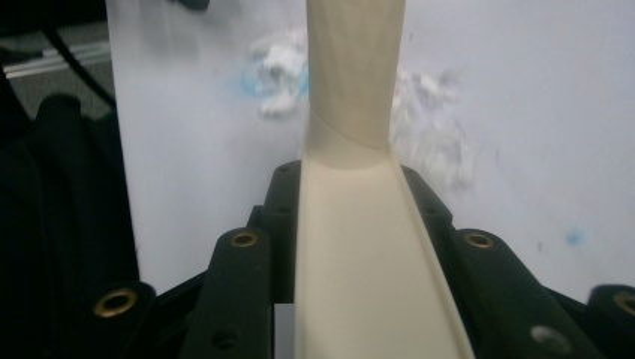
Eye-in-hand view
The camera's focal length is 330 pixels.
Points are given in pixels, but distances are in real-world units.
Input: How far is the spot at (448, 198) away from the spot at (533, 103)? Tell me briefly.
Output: Roughly 0.111m in a straight line.
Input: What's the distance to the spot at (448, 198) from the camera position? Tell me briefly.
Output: I'd estimate 0.190m.
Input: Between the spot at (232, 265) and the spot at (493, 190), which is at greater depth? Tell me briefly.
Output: The spot at (493, 190) sits farther back.
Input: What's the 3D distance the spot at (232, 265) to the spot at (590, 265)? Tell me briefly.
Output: approx 0.202m
